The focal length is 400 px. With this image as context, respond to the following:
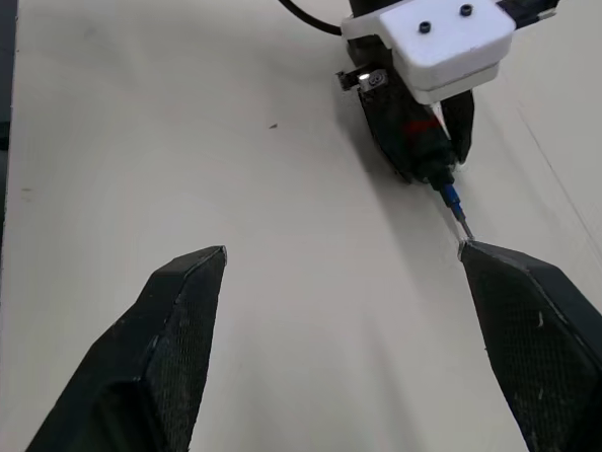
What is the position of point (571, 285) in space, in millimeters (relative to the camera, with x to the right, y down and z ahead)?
(48, 10, 70)

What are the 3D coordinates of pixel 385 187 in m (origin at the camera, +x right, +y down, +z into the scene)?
(0.059, -0.026, 0.276)

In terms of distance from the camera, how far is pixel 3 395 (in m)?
0.186

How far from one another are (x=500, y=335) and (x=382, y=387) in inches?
5.80

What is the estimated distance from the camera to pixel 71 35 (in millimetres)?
276

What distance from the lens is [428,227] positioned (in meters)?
0.271

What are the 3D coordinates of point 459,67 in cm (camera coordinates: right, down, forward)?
(7.3, -7.3, 18.0)

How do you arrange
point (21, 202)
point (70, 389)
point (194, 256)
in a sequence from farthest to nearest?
point (21, 202) > point (194, 256) > point (70, 389)

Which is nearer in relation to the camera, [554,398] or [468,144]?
[554,398]

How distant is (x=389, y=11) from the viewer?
0.194 m

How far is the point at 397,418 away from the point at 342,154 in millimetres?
168

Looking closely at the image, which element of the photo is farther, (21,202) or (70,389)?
(21,202)

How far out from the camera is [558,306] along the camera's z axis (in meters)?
0.065

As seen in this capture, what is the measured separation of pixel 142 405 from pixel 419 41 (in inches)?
7.30

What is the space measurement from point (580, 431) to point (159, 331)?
0.066 metres

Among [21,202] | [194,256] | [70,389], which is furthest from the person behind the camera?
[21,202]

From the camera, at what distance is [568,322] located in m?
0.062

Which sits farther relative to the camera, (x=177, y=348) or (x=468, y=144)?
(x=468, y=144)

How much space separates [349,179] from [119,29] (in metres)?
0.199

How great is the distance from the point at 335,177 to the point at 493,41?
125 mm

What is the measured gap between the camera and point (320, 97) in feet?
0.959

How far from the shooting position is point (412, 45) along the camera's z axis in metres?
0.184

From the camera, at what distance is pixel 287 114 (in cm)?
28.2
